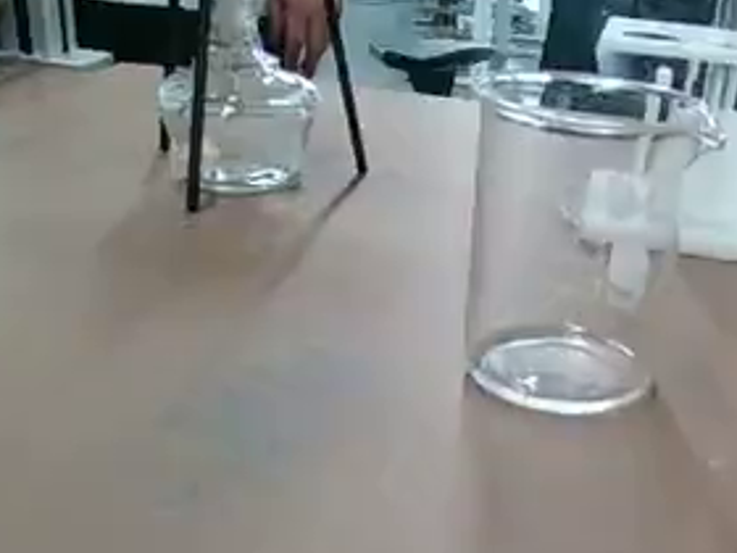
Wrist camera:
In this image, the depth of the cylinder at [561, 238] is roughly 0.313 meters.
In camera coordinates, the surface at [533, 335] has a depth of 0.329 meters.
From the viewpoint, the surface at [569, 56] is farther than the surface at [422, 372] by approximately 1.203 meters.
Checking the surface at [701, 327] against the surface at [419, 177], the farther from the camera turns out to be the surface at [419, 177].
Relative to the camera, the surface at [727, 75] sits at a depth of 0.461 meters.
The image puts the surface at [109, 143] at a depth of 0.623 meters.
